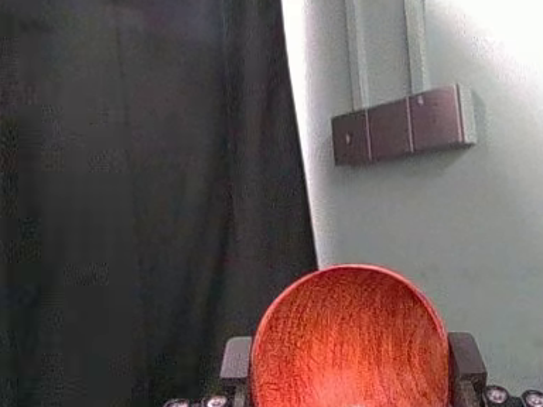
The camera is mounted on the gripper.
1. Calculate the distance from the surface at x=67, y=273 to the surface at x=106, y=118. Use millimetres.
244 millimetres
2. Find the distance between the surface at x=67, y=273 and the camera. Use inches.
33.8 inches
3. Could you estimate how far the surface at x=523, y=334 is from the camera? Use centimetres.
75.9 centimetres
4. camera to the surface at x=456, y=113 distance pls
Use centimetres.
77.8 centimetres
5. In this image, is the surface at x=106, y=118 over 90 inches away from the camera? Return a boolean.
false
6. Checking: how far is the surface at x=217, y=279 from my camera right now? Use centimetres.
98.7 centimetres
